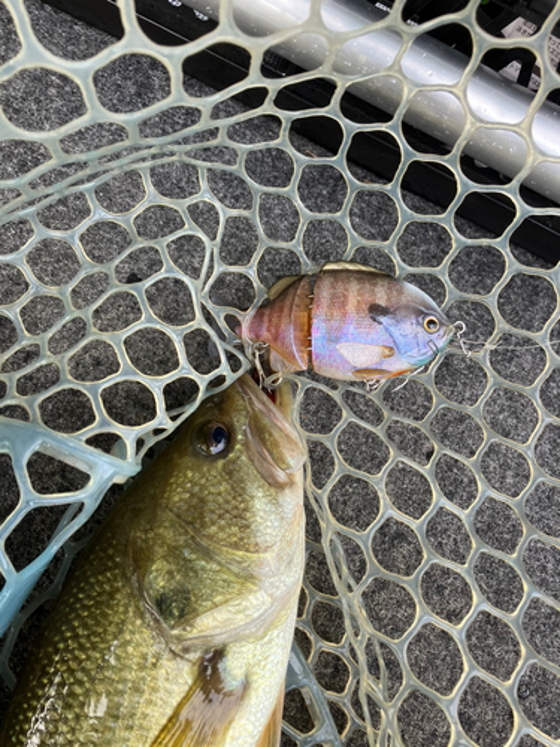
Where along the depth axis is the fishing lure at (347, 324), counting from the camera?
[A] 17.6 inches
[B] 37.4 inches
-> A
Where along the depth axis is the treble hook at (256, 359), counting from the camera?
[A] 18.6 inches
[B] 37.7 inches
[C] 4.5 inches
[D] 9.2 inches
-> A
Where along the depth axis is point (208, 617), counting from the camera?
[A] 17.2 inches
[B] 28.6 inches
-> A
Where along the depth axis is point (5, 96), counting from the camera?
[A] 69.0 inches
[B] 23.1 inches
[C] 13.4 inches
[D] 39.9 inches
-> B
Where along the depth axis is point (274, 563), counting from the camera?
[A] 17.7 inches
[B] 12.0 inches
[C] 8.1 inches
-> A
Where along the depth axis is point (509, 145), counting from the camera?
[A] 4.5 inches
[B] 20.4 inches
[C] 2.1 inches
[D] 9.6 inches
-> B
